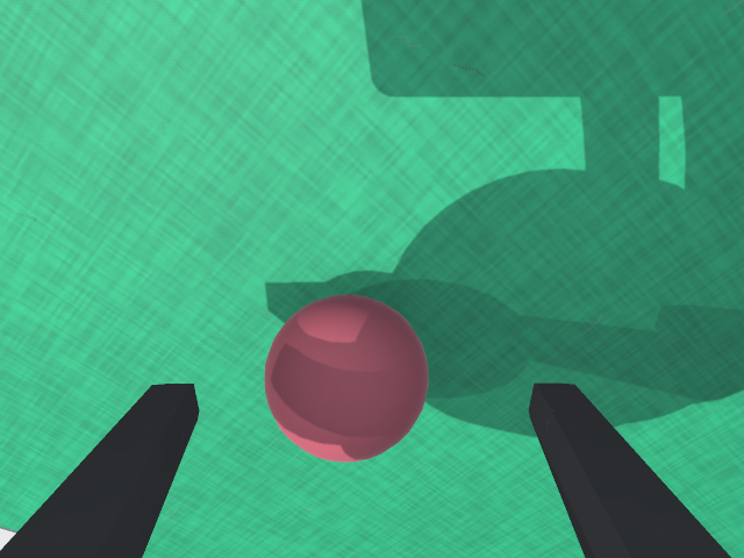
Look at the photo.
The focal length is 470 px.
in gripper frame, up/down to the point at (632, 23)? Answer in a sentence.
The point at (632, 23) is 6.3 centimetres up.
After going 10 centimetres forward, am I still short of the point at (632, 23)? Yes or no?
No.
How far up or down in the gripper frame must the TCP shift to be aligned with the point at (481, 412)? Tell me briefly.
Around 4.4 centimetres down, I think.
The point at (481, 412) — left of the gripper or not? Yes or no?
No.
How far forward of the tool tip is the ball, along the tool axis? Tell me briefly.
0.7 centimetres ahead.
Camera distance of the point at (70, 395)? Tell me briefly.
14.4 centimetres from the camera.
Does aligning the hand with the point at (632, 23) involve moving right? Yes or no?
Yes.
